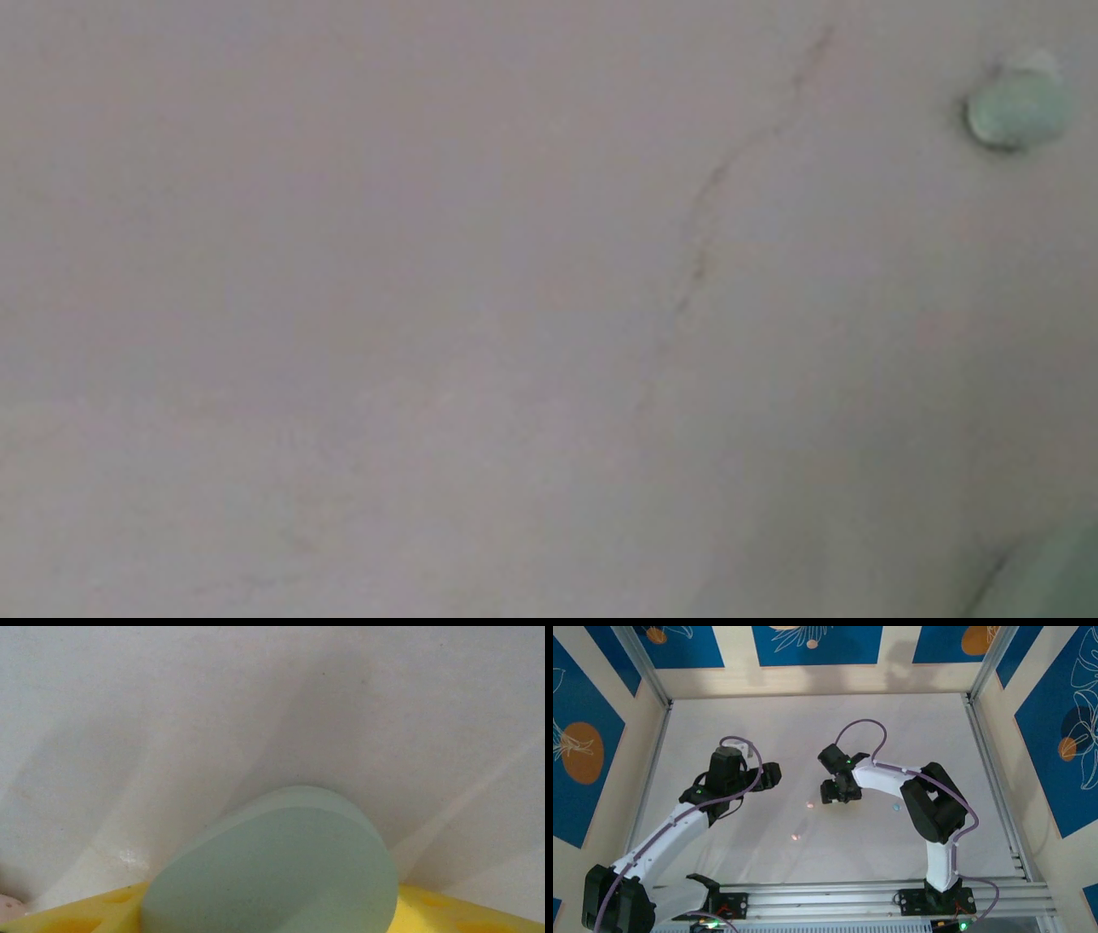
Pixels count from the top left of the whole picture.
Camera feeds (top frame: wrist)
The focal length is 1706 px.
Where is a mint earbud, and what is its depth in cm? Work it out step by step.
Location: (1022, 97)
Opposite edges: (965, 130), (1066, 81)
Size in the image = √((1066 − 965)² + (130 − 81)²) = 112 px
Real size ≈ 2.4 cm
Depth = focal length × real size ÷ size in the image = 1706 × 2.4 ÷ 112 = 36.6 cm
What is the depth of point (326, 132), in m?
0.30
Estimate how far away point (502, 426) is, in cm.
29.1
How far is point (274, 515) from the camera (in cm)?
27.0
